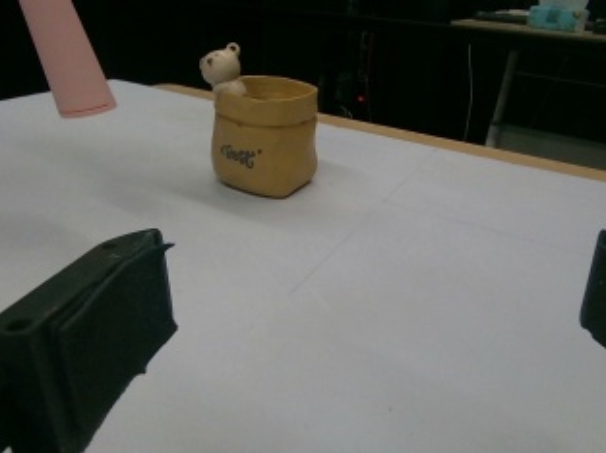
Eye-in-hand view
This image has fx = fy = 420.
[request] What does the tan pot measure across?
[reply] Roughly 3.0 inches.
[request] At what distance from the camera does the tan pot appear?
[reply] Roughly 11.8 inches.
